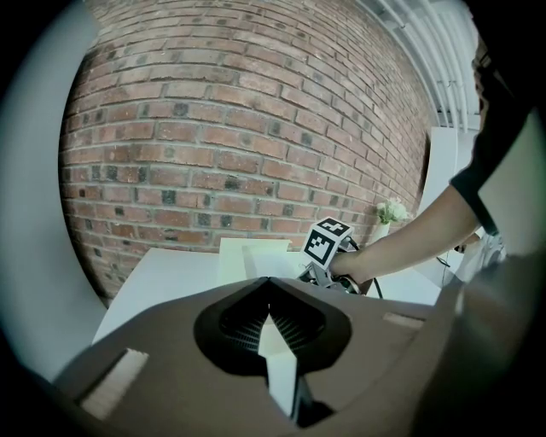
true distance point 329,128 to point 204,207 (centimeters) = 48.1
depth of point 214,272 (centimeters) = 32.4
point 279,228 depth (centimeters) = 44.7
